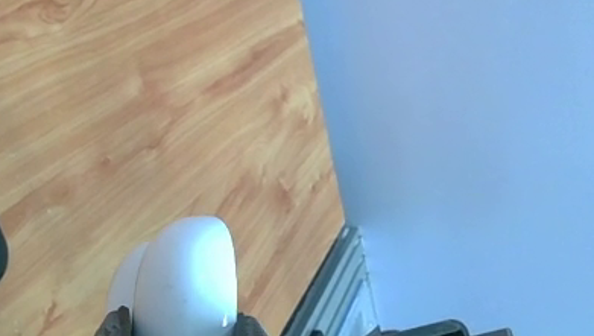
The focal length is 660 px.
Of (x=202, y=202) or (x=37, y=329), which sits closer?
(x=37, y=329)

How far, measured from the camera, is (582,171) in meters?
0.791

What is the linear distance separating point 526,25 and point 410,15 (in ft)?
0.383

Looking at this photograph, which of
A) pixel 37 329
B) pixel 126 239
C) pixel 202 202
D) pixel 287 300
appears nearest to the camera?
pixel 37 329

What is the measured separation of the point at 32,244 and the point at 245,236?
271 millimetres

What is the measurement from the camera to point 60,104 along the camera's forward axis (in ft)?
1.272

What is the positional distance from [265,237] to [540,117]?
1.133ft

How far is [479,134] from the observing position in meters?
0.804

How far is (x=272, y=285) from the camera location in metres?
0.650

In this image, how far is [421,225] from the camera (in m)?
0.875

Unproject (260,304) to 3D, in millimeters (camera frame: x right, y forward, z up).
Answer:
(-36, 622, -131)

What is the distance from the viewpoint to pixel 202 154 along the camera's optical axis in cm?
54.3

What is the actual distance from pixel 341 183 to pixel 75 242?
20.80 inches

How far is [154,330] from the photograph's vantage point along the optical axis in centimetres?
12.7

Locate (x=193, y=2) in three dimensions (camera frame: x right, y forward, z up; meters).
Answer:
(-0.086, 0.549, 0.134)

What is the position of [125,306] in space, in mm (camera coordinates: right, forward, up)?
(-40, 149, -32)

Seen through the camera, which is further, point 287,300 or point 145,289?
point 287,300

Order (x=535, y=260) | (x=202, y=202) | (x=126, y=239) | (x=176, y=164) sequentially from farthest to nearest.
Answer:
(x=535, y=260) → (x=202, y=202) → (x=176, y=164) → (x=126, y=239)

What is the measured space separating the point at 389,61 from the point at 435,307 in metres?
0.345

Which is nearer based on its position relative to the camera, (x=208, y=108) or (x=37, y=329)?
(x=37, y=329)

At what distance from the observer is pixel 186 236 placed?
5.37 inches

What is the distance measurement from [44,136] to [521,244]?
644mm

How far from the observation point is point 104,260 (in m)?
0.411
